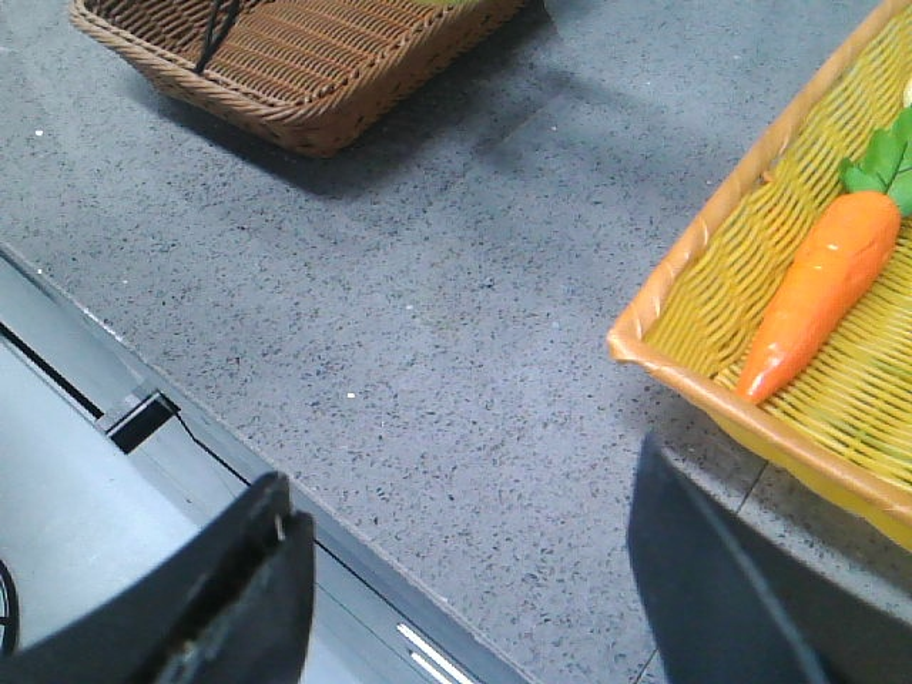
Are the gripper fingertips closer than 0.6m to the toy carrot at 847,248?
Yes.
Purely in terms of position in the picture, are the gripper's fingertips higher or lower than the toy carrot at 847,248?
Lower.
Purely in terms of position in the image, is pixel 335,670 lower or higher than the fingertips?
Lower.
